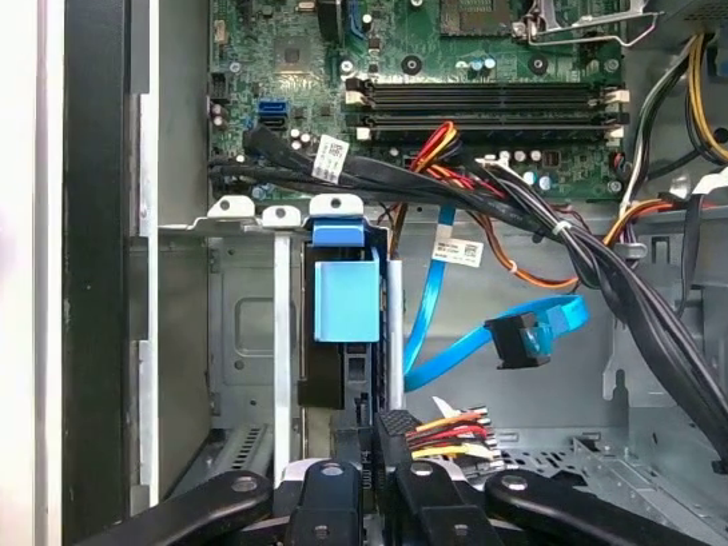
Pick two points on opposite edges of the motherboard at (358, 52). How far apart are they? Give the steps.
Actual size ≈ 24.4 cm
Edges: (211, 52), (621, 52)
Size in the image = 621 - 211 = 410 px
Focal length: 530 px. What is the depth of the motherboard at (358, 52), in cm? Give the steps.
Distance = focal length × actual size / size in the image = 530 × 24.4 / 410 = 31.5 cm
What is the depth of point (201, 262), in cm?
31.1
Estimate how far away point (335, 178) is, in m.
0.245
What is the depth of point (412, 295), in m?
0.324
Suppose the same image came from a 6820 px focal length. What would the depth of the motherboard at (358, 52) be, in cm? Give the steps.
Distance = focal length × actual size / size in the image = 6820 × 24.4 / 410 = 405.9 cm
